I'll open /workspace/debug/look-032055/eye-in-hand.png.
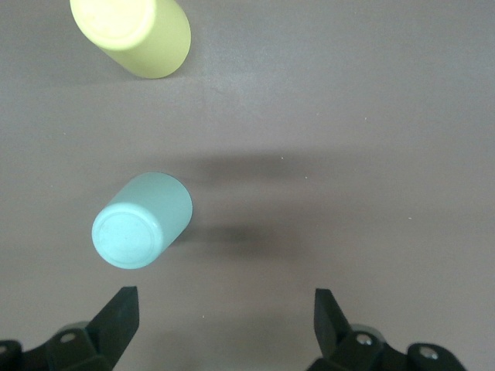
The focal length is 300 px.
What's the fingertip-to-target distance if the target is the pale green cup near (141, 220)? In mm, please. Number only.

102

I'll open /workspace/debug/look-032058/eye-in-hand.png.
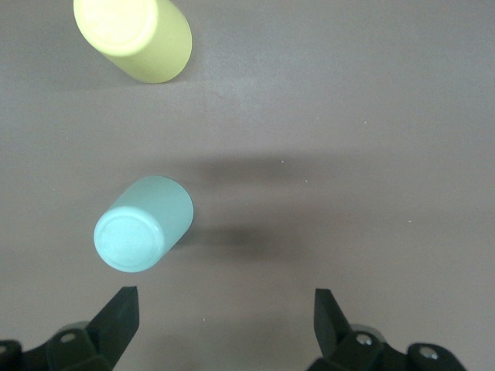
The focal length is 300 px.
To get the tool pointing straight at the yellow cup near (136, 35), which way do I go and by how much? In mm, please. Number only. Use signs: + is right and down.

-65, -157

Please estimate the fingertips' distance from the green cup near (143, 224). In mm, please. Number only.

101

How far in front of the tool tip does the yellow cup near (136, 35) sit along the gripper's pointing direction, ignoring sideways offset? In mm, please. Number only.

55

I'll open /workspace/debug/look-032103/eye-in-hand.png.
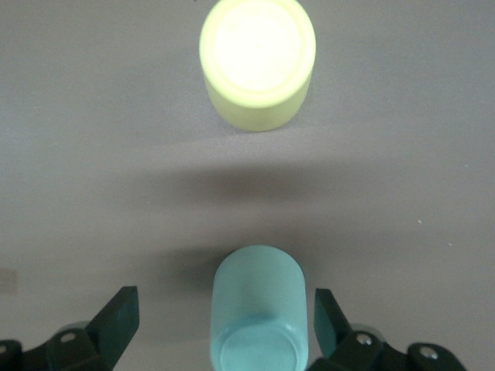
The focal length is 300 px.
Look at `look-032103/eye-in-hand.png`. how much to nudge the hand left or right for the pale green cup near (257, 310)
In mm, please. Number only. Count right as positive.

15

